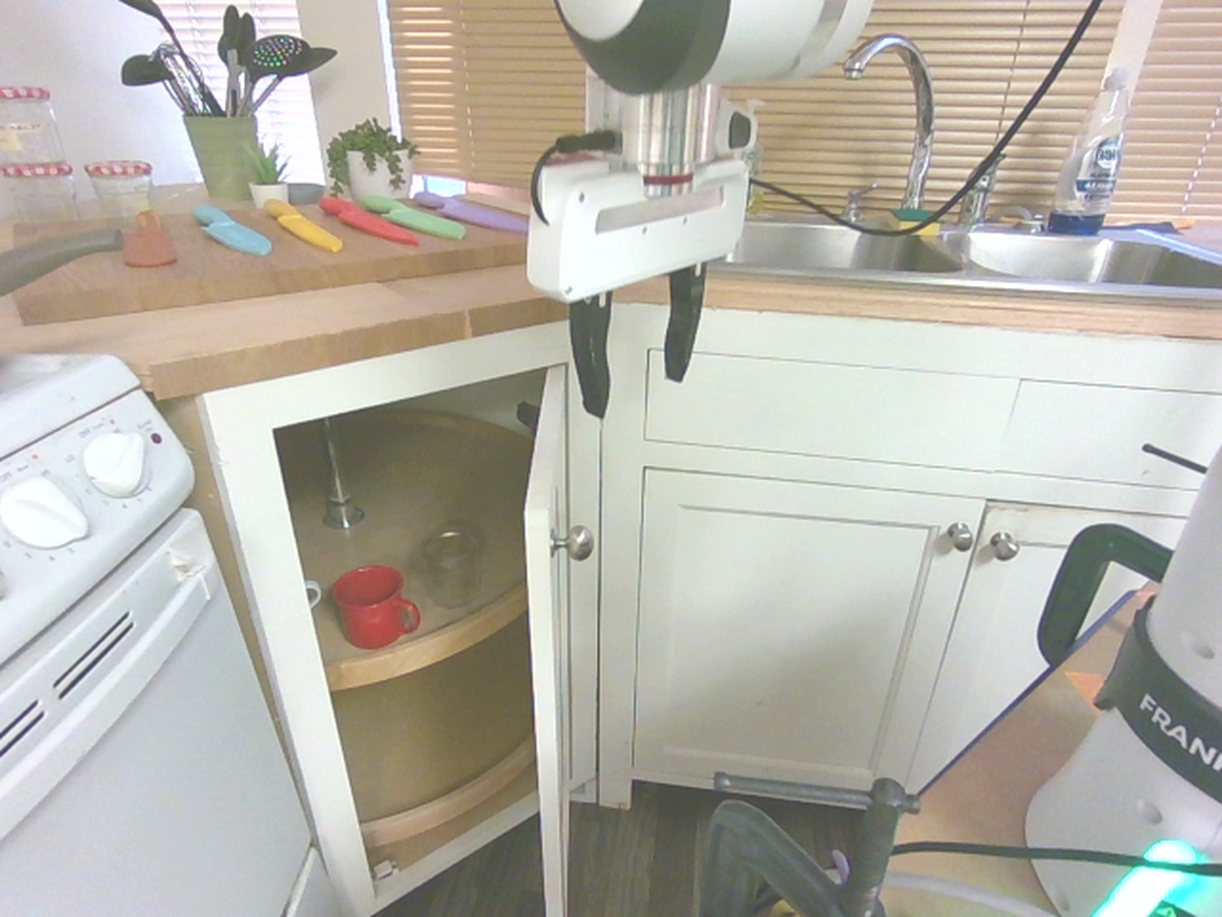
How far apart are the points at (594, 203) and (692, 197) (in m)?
0.102
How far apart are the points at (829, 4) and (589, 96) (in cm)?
15.8
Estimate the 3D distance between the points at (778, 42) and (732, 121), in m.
0.138
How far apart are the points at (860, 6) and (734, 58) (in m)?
0.083
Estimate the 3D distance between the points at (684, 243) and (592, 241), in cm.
9.5
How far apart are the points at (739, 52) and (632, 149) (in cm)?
11.8
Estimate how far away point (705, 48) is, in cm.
33.0
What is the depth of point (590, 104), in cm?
46.3
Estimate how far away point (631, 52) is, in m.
0.328
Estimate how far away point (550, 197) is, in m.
0.442
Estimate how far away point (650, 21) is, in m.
0.314
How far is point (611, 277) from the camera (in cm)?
48.7
